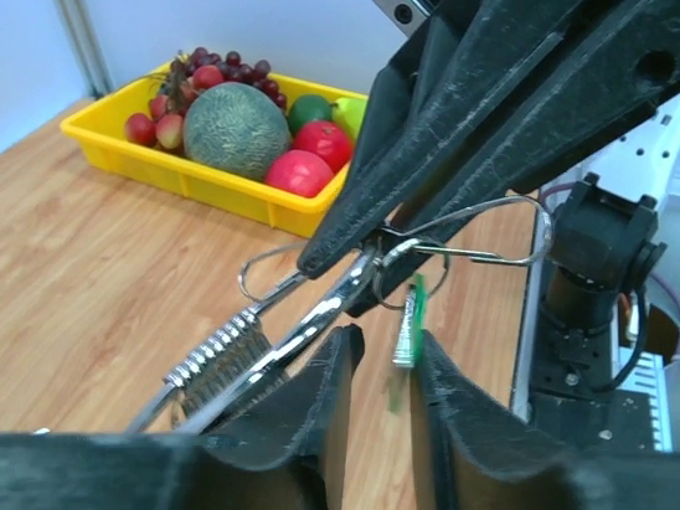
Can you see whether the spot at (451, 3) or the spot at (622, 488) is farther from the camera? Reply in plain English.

Between the spot at (451, 3) and the spot at (622, 488), the greater distance from the camera belongs to the spot at (451, 3).

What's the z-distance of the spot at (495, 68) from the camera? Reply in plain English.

The spot at (495, 68) lies at roughly 4.3 inches from the camera.

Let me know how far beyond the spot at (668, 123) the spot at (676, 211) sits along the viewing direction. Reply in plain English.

Relative to the camera, the spot at (676, 211) is deeper than the spot at (668, 123) by 9.5 inches.

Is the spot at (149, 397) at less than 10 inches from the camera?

No

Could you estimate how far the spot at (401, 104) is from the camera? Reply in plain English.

Measured from the camera, the spot at (401, 104) is 6.0 inches away.

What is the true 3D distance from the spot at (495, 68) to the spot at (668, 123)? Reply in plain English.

The real-world distance between the spot at (495, 68) and the spot at (668, 123) is approximately 14.4 inches.

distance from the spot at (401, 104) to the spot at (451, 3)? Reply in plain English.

Straight-line distance, the spot at (401, 104) to the spot at (451, 3): 1.1 inches.

